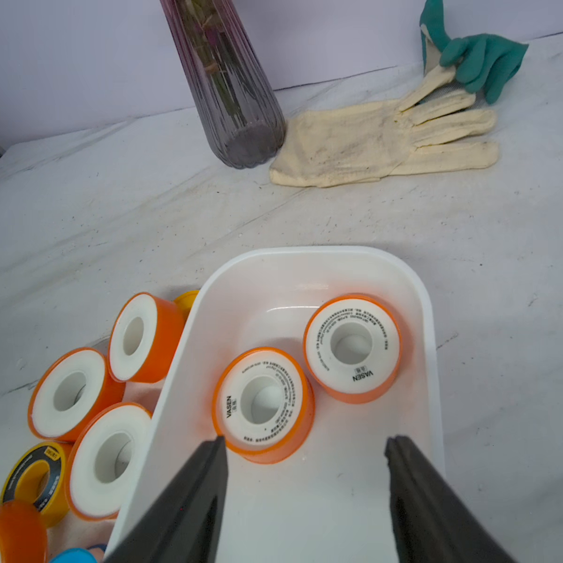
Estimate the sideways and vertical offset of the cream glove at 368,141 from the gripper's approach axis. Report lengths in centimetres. Right 7.4 cm, then up 5.4 cm
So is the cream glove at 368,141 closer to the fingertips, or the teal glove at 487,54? The cream glove
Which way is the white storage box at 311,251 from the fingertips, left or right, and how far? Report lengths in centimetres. Right 0.5 cm
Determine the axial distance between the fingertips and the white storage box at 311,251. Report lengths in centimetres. 15.3 cm
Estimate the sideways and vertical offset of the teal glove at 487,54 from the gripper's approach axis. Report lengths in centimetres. Right 19.5 cm, then up 13.4 cm
